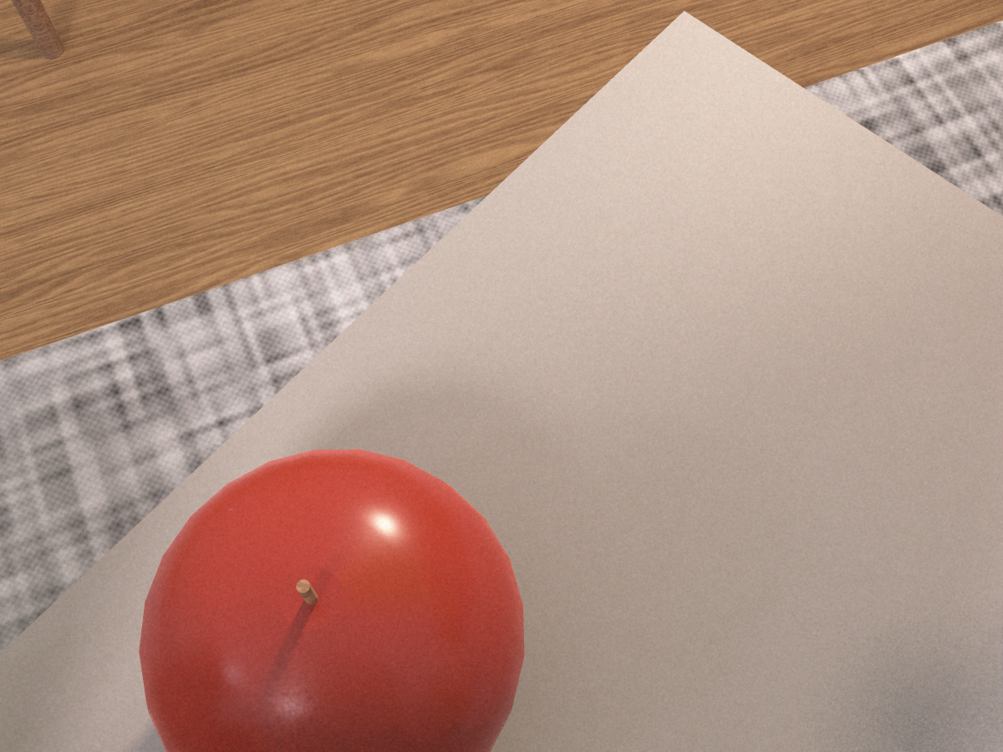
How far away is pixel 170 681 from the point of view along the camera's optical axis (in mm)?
206

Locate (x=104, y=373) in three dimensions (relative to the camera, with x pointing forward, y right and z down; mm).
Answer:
(305, -115, -1)

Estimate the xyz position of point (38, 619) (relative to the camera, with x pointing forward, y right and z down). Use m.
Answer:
(0.275, -0.121, 0.064)

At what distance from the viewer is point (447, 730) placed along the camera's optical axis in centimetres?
20.6

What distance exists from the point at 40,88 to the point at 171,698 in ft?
3.94

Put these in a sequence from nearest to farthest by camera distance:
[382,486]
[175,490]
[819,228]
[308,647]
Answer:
1. [308,647]
2. [382,486]
3. [175,490]
4. [819,228]

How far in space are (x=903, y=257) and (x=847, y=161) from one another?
0.04 m

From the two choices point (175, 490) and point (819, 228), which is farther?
point (819, 228)

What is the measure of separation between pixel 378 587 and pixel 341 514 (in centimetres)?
1.7

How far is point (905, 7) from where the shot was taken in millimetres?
1305

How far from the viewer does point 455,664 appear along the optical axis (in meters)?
0.21

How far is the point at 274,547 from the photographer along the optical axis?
207mm

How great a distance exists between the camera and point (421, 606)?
0.20m

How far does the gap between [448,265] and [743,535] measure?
0.386 feet

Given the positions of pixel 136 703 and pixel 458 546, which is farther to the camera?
pixel 136 703

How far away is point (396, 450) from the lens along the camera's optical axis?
11.65 inches

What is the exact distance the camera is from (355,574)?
204 mm

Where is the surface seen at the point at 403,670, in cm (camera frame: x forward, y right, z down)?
(20.0, -1.9, 5.6)

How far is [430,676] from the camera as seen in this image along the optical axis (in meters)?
0.20

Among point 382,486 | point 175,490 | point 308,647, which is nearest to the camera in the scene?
point 308,647

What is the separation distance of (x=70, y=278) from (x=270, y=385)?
92.3cm

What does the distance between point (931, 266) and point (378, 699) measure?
22.0 centimetres
